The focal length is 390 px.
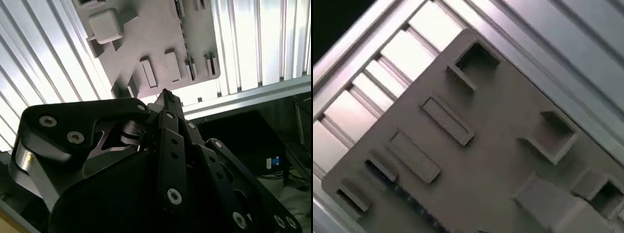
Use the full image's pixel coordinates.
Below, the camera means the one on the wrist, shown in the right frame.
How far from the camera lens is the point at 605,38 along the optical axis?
1.285 feet

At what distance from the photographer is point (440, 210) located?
37.1 cm

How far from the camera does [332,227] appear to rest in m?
0.368

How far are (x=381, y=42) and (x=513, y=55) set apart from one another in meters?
0.129

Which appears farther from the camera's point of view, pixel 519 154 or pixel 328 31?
pixel 328 31

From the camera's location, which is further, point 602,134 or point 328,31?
point 328,31

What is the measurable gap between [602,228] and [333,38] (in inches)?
42.08

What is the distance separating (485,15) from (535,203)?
0.185m

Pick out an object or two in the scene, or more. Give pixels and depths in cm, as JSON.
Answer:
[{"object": "grey holder tray", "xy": [483, 140], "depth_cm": 37.4}]

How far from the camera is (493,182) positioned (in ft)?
1.231

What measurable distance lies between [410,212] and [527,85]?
16.4 cm

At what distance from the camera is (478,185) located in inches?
14.72

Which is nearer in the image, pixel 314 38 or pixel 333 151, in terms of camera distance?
pixel 333 151

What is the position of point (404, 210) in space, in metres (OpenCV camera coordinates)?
(-0.060, 0.087, 0.368)

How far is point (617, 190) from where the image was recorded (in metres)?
0.351

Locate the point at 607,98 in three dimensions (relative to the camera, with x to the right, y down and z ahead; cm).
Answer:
(13.6, -1.8, 39.2)

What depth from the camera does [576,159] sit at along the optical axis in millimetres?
383

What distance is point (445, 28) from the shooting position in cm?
37.9
